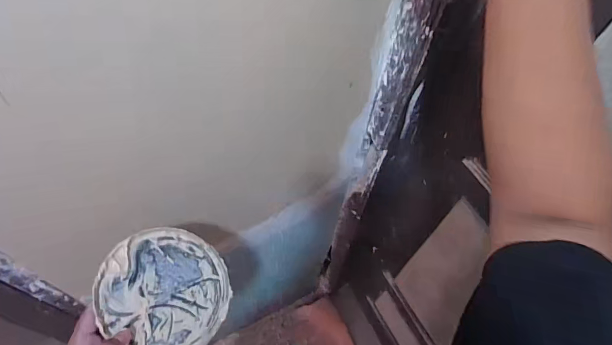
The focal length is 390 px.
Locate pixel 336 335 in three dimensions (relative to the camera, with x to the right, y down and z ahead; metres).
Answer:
(0.109, 0.596, 1.420)

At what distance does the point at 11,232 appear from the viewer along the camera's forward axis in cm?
48.5

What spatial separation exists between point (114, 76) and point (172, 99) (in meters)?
0.092

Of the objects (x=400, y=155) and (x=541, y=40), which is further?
(x=400, y=155)

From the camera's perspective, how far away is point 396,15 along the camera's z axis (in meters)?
0.504

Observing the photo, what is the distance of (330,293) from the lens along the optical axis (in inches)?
56.90

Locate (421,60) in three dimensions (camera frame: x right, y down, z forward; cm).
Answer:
(15.2, -14.7, 52.2)

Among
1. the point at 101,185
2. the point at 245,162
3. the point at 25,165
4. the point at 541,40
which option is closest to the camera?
the point at 541,40

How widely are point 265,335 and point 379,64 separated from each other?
1182 millimetres

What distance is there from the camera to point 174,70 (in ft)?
1.988

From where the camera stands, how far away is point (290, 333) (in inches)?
57.08

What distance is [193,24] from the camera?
1.941 feet

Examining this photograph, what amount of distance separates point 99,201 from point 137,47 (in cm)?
23.3

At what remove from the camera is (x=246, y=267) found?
905 millimetres

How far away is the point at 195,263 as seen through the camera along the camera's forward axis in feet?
1.618

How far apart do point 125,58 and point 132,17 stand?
2.29 inches

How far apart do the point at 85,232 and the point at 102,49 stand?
26.4 centimetres

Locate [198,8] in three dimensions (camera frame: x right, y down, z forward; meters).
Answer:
(-0.160, -0.243, 0.583)

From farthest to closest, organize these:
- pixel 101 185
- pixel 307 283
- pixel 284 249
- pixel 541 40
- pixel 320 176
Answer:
pixel 307 283
pixel 284 249
pixel 320 176
pixel 101 185
pixel 541 40

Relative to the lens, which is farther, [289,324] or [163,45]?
[289,324]

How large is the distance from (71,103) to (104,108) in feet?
0.142

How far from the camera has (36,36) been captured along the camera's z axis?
469 mm

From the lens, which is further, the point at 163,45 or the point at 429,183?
the point at 429,183
